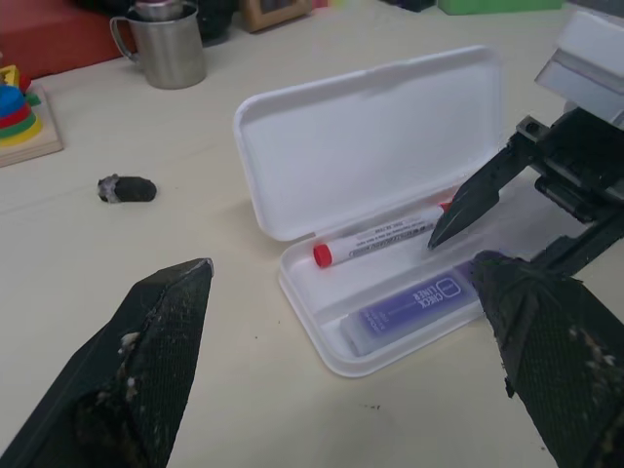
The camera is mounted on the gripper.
<question>At what distance from the camera does the spot at pixel (x=358, y=427) appear?</question>
<answer>~17.6 centimetres</answer>
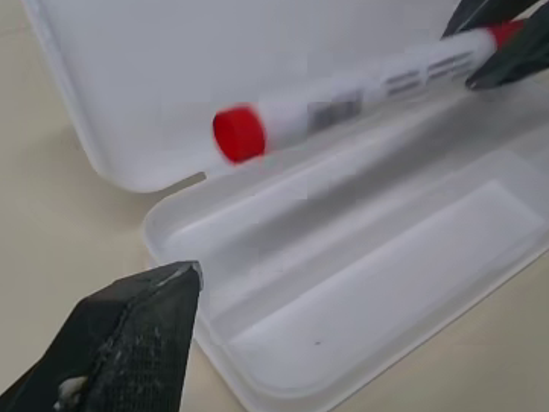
<question>At what distance from the camera does the spot at pixel (x=307, y=294) appear?</question>
<answer>~19.4 centimetres</answer>
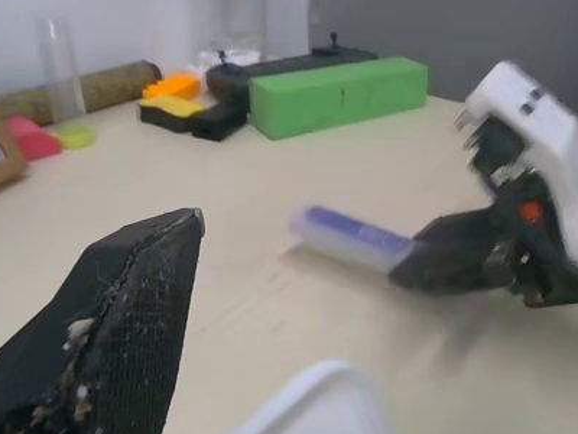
<question>At what distance from the camera does the spot at pixel (x=359, y=236) appear?</question>
<answer>~34.7 centimetres</answer>
